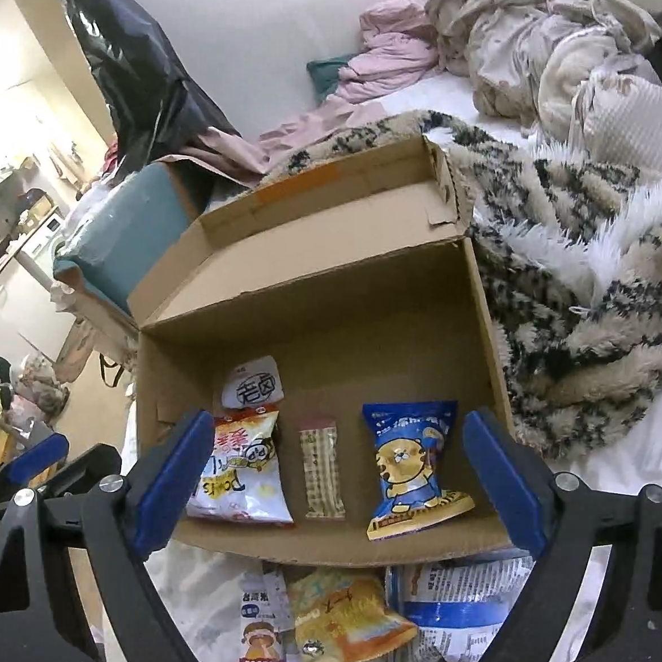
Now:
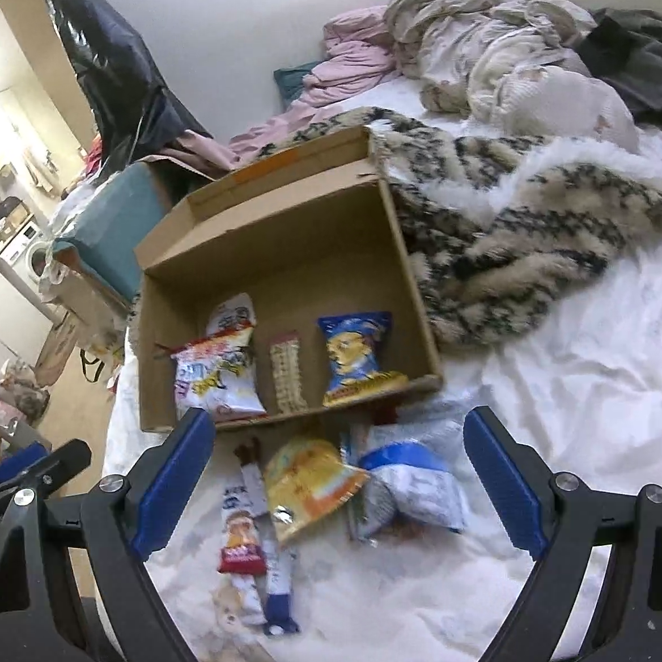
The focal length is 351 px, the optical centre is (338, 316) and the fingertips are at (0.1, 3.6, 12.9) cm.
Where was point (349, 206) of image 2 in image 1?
[417, 266]
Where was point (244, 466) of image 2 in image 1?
[266, 573]
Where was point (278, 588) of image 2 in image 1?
out of view
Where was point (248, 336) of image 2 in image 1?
[272, 423]
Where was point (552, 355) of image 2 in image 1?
[638, 468]
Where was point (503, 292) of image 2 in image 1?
[603, 397]
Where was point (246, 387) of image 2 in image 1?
[269, 483]
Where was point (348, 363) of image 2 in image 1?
[401, 482]
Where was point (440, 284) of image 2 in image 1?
[524, 378]
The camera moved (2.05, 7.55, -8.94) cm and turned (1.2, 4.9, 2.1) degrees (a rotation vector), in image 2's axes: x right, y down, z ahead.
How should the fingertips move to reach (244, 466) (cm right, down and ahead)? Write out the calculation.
Match in image 1: (266, 573)
Lens distortion: too large to triangulate
Depth ≈ 31.0 cm
Right of the camera ≈ -9.1 cm
Down from the camera ≈ 14.5 cm
Offset = (right, down, depth) − fingertips = (-9.1, 14.5, 31.0) − (0.1, 3.6, 12.9) = (-9.2, 10.9, 18.1) cm
Would the fingertips close on that exact spot? no
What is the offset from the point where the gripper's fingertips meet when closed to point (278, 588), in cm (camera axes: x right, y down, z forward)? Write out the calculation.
Match in image 1: out of view, so can't triangulate
Depth ≈ 21.6 cm
Right of the camera ≈ -4.9 cm
Down from the camera ≈ 21.9 cm
Offset = (right, down, depth) − fingertips = (-4.9, 21.9, 21.6) − (0.1, 3.6, 12.9) = (-5.0, 18.3, 8.7) cm
Would the fingertips close on that exact spot? no
